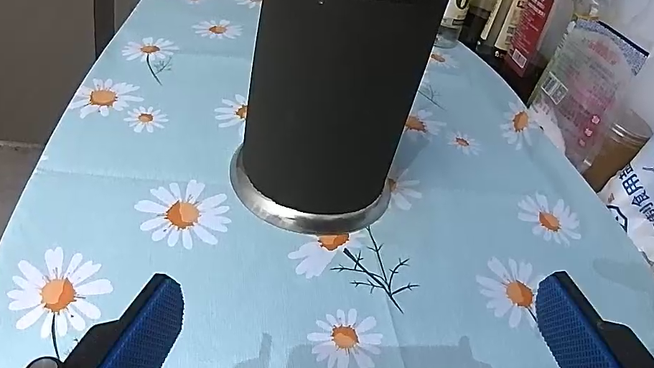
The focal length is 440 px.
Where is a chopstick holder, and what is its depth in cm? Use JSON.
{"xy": [342, 83], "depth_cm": 23.0}
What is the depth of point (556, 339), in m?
0.095
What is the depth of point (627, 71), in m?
0.328
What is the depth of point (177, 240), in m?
0.252
